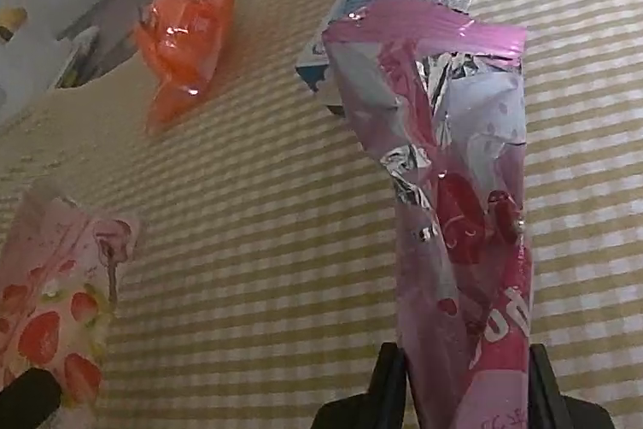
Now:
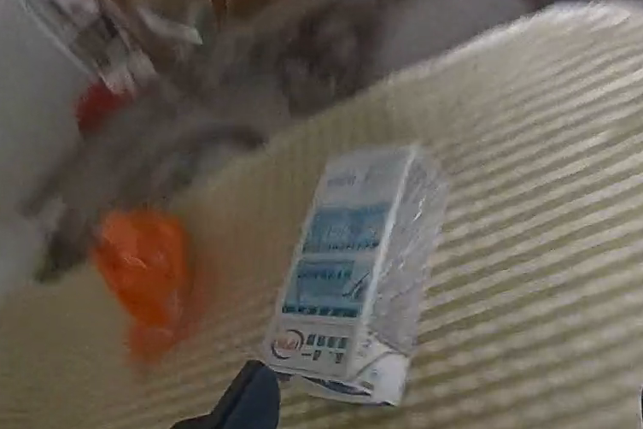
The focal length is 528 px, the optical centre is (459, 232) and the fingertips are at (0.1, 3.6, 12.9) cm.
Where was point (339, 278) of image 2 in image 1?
out of view
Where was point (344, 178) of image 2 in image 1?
out of view
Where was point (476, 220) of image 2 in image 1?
out of view
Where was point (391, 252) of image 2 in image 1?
out of view
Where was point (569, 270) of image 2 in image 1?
[586, 21]
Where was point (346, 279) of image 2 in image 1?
out of view
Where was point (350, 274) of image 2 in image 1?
out of view
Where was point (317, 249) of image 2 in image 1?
out of view
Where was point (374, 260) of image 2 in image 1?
out of view
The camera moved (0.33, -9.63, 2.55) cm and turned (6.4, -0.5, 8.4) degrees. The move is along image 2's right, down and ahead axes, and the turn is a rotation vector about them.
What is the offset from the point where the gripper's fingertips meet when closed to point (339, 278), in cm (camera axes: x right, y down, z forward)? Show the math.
In image 1: out of view, so can't triangulate
Depth ≈ 21.1 cm
Right of the camera = (x − centre x) × depth / focal length = (339 − 459) × 21.1 / 528 = -4.8 cm
Down from the camera = (y − centre y) × depth / focal length = (278 − 232) × 21.1 / 528 = 1.8 cm
Offset = (right, down, depth) − fingertips = (-4.8, 1.8, 21.1) − (0.1, 3.6, 12.9) = (-4.9, -1.8, 8.2) cm
Is that point where the fingertips would close? no
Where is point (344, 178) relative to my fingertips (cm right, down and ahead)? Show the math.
In image 1: out of view, so can't triangulate
Depth ≈ 24.2 cm
Right of the camera ≈ -5.4 cm
Down from the camera ≈ -2.6 cm
Offset = (right, down, depth) − fingertips = (-5.4, -2.6, 24.2) − (0.1, 3.6, 12.9) = (-5.5, -6.2, 11.3) cm
Is that point where the fingertips would close? no
